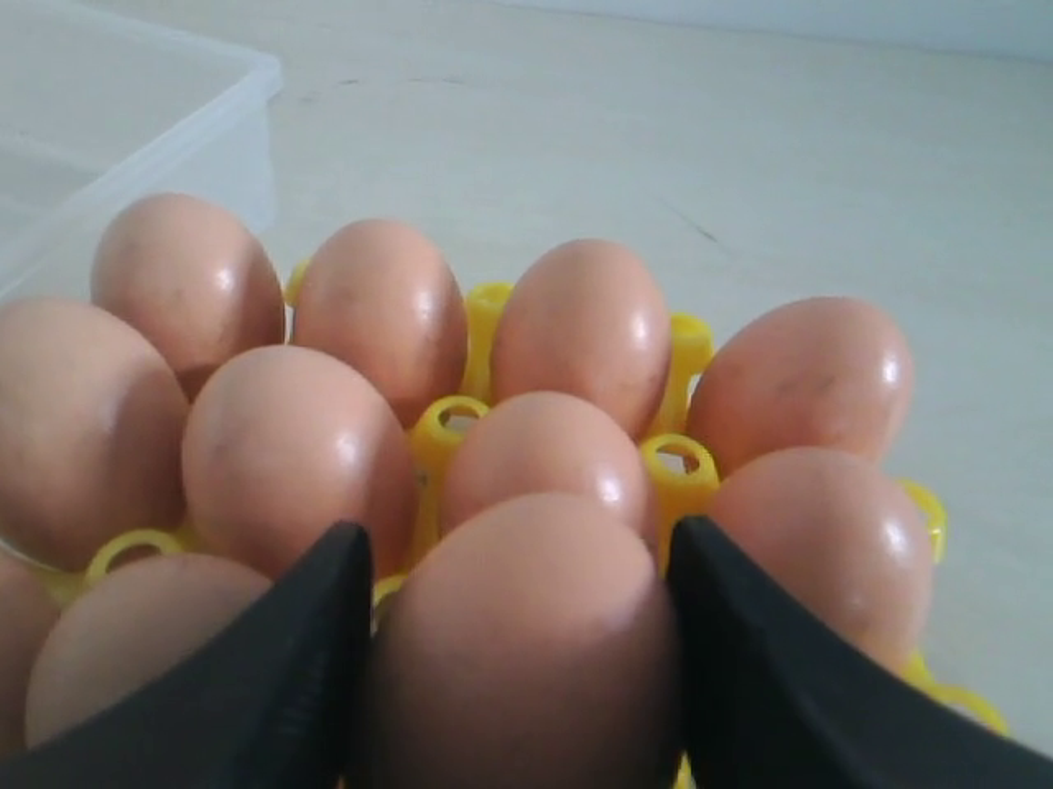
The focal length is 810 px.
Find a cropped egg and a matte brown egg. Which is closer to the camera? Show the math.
Cropped egg: pixel (816, 373), depth ≈ 17.5 cm
Matte brown egg: pixel (92, 403), depth ≈ 15.2 cm
Depths: 15.2 < 17.5
Answer: matte brown egg
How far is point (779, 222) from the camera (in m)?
0.34
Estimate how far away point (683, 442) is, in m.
0.18
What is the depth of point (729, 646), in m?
0.09
